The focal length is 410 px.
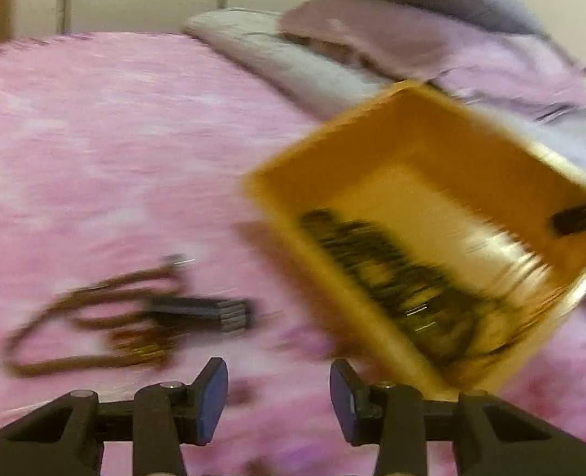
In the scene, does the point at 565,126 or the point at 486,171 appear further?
the point at 565,126

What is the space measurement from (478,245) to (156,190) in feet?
1.036

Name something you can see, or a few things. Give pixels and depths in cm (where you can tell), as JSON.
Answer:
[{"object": "brown necklace", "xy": [73, 316]}, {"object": "tray", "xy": [427, 184], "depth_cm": 38.5}]

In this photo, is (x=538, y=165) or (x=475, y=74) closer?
(x=538, y=165)

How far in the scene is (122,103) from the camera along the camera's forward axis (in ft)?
2.006

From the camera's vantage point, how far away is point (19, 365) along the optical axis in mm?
190

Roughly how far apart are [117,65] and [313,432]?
87.6cm

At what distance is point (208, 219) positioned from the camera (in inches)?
14.74

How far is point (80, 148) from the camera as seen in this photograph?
45.6 cm

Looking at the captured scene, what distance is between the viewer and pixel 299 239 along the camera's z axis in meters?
0.303

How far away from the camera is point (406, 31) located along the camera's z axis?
606mm

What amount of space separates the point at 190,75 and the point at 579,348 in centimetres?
82.7

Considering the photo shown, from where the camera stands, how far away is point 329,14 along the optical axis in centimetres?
73.2

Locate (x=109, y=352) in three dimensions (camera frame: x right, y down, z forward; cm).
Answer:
(-11.0, 6.7, 21.9)

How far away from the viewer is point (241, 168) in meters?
0.485

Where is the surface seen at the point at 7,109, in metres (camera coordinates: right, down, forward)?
(-0.461, -0.220, 0.522)

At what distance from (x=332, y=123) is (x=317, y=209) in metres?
0.086

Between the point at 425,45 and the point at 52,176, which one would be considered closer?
the point at 52,176
